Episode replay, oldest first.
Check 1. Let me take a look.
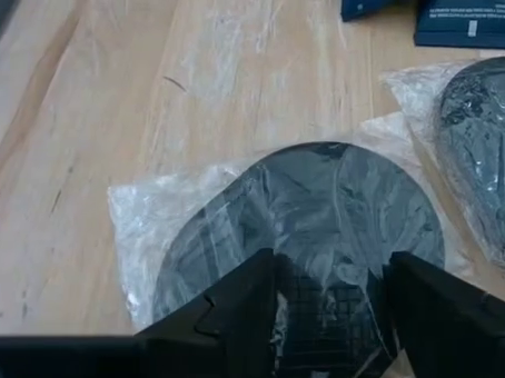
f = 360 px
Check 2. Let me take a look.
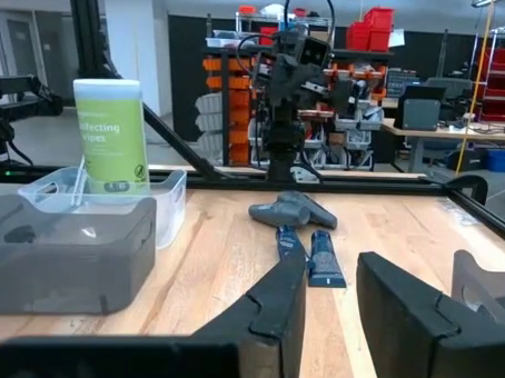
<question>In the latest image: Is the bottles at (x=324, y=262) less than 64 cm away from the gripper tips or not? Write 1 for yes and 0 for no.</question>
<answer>1</answer>
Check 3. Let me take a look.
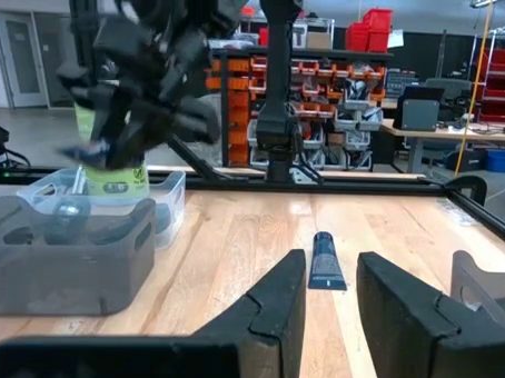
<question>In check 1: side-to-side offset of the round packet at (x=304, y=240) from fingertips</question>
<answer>Laterally, the round packet at (x=304, y=240) lies away from the gripper tips by 0.8 cm to the left.</answer>
